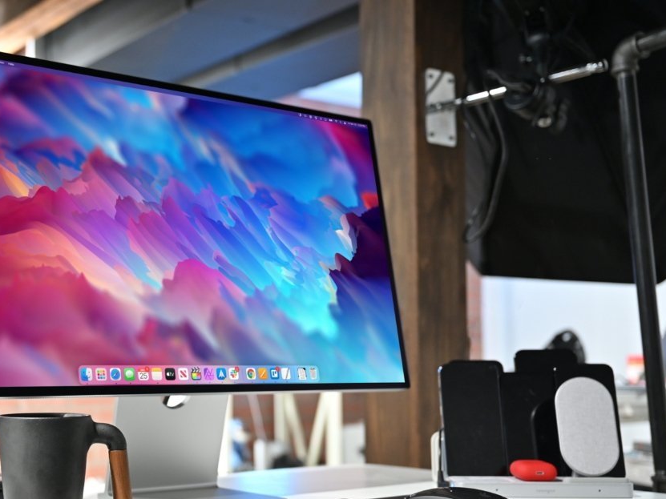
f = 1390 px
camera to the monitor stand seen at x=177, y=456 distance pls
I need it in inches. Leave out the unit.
63.1

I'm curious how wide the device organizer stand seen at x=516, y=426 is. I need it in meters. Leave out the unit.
0.224

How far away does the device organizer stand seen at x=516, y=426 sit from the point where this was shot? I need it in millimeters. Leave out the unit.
1718

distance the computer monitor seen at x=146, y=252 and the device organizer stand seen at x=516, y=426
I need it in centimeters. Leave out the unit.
54.4

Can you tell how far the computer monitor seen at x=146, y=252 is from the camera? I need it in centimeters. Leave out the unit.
150.9

